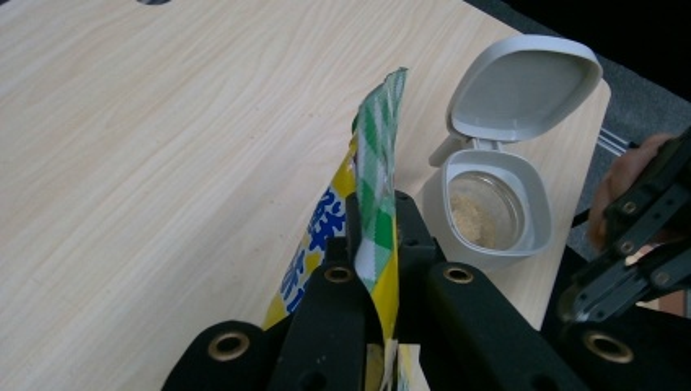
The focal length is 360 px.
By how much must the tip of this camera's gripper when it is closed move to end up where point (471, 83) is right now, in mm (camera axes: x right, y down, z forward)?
(63, -72, 91)

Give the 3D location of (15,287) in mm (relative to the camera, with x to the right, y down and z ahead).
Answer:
(-240, 67, 255)

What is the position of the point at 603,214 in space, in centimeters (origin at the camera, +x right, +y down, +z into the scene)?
(15.3, 1.1, 20.8)

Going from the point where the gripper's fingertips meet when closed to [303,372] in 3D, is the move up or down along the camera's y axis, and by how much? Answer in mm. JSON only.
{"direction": "down", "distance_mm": 17}

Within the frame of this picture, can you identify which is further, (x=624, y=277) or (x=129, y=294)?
(x=129, y=294)

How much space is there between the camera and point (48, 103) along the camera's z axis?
31.8cm

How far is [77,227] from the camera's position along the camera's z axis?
0.915ft

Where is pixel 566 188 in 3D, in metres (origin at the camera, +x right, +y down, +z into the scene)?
(0.234, -0.008, 0.374)

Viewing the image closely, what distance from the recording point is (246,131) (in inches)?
13.38

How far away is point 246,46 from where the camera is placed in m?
0.38

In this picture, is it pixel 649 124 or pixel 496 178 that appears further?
pixel 649 124

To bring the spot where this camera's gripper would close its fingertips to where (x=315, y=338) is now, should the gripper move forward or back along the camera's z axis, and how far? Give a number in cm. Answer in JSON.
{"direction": "back", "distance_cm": 5.7}

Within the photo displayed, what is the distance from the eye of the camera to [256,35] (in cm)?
39.2

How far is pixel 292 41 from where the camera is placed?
396 millimetres

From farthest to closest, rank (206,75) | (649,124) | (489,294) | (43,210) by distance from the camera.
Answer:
(649,124), (206,75), (43,210), (489,294)

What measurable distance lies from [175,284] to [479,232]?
0.24 metres

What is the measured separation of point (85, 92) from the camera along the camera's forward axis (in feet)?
1.08

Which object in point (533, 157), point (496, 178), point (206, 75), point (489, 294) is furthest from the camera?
point (533, 157)

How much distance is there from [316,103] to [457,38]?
21.2cm

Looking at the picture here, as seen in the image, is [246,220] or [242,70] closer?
[246,220]

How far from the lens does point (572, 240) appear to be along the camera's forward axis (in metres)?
1.11

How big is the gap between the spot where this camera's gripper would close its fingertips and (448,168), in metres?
0.15

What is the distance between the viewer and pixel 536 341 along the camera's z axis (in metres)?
0.05

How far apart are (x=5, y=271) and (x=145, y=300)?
0.10 metres

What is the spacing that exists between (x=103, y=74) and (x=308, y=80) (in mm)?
199

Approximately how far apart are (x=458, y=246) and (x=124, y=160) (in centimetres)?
28.5

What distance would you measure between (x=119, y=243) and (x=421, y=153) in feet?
0.92
